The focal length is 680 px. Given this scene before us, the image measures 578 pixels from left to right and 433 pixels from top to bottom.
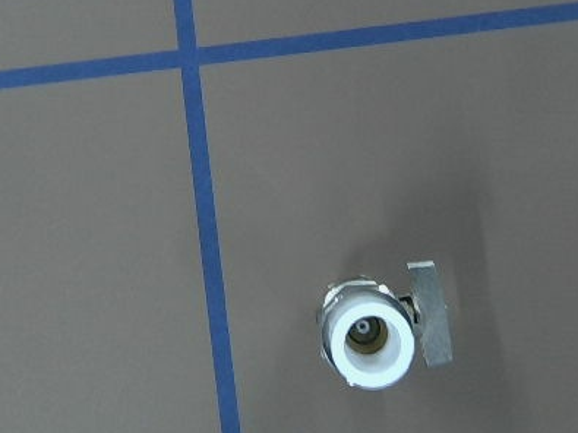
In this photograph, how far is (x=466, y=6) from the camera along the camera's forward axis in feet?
1.203

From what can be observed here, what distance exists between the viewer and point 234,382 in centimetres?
37.5

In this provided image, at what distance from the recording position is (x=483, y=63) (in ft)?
1.205

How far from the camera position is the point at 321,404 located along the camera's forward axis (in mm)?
374

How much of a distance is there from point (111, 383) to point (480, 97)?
10.01 inches

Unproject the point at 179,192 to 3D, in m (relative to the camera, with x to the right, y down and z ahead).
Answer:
(-0.060, -0.013, 0.372)

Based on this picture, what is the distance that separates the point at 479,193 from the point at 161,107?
0.591ft

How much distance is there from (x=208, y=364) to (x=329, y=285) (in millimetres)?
78

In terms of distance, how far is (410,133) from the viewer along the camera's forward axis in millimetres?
369

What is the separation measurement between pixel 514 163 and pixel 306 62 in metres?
0.127

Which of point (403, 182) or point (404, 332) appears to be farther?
point (403, 182)

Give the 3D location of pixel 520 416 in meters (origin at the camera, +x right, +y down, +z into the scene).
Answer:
(0.125, 0.108, 0.372)

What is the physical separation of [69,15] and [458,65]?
0.216 m

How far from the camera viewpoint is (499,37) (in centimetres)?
36.7

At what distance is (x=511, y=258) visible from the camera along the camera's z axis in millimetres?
370

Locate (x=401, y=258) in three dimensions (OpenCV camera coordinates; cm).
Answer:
(6.1, 2.3, 37.1)

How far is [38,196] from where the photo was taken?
374 mm

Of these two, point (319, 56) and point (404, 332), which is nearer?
point (404, 332)

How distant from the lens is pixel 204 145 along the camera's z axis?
1.218ft

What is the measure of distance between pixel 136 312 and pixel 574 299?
0.780ft

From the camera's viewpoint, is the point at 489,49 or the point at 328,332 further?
the point at 489,49
